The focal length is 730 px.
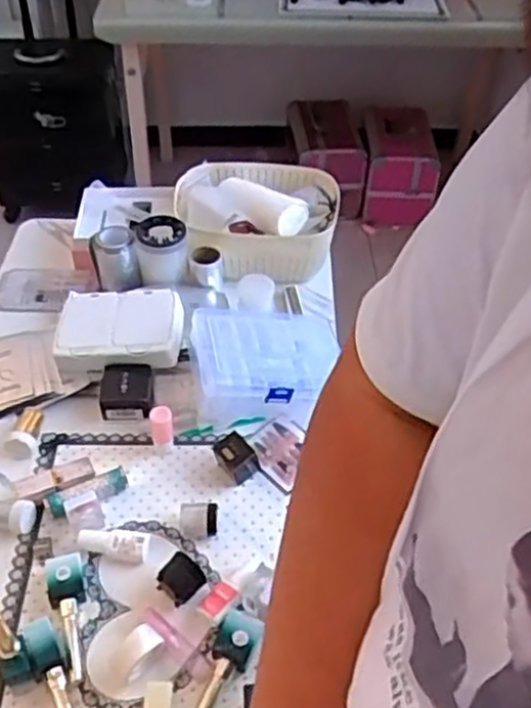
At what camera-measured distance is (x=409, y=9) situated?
1650 mm

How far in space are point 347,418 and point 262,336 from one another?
1.229ft

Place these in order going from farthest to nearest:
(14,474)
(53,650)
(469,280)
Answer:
(14,474)
(53,650)
(469,280)

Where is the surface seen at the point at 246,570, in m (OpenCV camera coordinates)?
(-0.018, 0.198, 0.685)

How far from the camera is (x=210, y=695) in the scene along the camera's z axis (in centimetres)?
60.1

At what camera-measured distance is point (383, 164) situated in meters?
2.117

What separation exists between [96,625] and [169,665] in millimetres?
76

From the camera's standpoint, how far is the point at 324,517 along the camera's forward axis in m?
0.441

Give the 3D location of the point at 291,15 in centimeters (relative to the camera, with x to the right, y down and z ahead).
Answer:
(5.8, -75.9, 161.0)

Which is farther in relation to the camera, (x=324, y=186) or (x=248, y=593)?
(x=324, y=186)

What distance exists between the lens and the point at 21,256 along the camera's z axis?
97.2 cm

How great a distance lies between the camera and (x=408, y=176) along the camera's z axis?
2173 mm

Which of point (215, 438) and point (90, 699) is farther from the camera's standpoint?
point (215, 438)

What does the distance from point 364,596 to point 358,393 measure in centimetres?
11.5

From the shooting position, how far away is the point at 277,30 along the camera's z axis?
1603 mm

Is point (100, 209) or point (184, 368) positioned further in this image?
point (100, 209)

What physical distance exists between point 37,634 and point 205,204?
21.15 inches

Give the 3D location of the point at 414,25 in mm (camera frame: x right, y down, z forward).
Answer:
(337, -743, 1626)

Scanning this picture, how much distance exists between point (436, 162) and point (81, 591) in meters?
1.858

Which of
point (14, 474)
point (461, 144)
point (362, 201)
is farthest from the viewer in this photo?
point (461, 144)

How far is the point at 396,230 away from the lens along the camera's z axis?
2260 millimetres

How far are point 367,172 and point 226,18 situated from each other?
70.2 cm

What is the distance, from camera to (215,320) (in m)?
0.797
